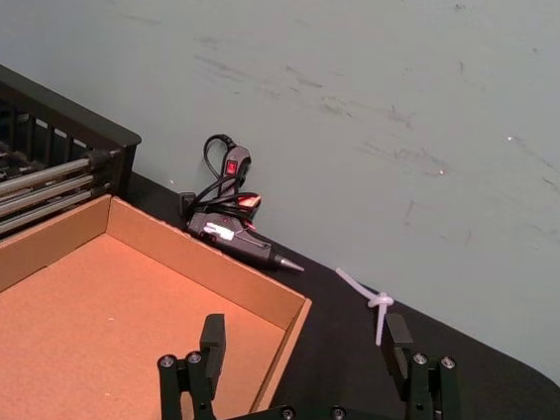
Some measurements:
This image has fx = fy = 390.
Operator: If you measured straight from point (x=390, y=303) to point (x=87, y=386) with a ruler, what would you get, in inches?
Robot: 10.5 in
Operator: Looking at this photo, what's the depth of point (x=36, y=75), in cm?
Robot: 48.2 cm or so.
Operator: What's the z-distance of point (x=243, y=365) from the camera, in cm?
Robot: The camera is 28.8 cm from point (x=243, y=365).
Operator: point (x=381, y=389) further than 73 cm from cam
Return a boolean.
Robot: false
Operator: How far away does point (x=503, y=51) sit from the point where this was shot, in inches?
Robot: 12.2 in from the camera.
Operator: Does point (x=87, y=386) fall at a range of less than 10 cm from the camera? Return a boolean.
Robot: false
